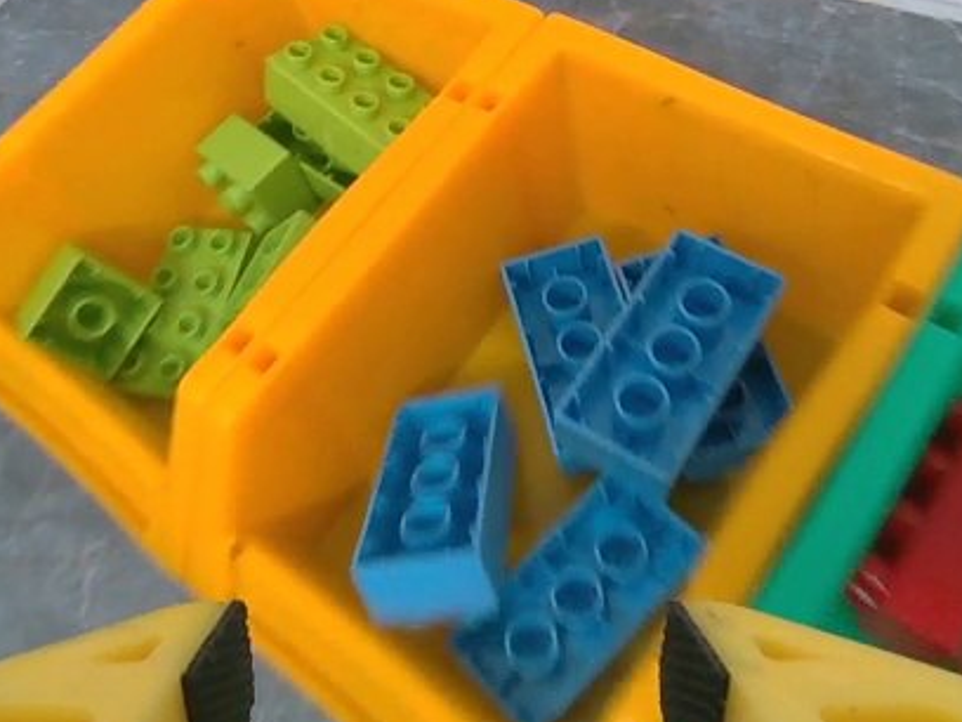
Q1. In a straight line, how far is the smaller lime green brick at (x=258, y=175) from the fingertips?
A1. 23.6 cm

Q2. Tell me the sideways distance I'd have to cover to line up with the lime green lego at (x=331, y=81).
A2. Left by 4.0 cm

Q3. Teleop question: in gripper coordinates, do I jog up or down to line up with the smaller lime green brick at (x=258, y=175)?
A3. Down

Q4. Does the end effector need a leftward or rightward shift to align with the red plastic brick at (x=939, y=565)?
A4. Right

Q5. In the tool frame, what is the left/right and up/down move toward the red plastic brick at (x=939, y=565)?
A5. Right by 11.0 cm, then down by 7.3 cm

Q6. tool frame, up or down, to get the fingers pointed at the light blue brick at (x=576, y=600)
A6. Down

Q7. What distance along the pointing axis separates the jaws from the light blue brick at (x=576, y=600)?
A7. 10.3 cm

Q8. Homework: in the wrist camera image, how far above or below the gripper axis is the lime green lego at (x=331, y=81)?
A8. Up by 0.3 cm

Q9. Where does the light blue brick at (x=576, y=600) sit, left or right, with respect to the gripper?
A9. Right

